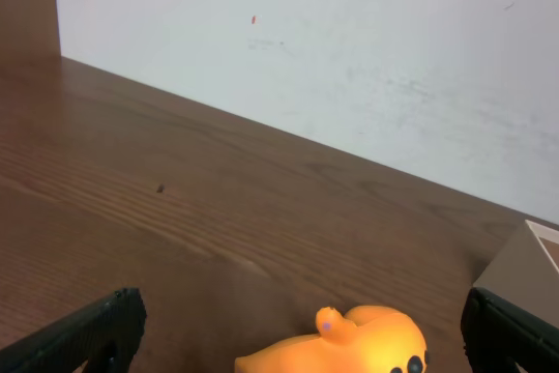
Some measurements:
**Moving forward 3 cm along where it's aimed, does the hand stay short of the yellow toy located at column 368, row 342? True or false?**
true

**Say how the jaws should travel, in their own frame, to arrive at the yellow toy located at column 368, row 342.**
Shift 0.045 m to the right, 0.107 m down and 0.075 m forward.

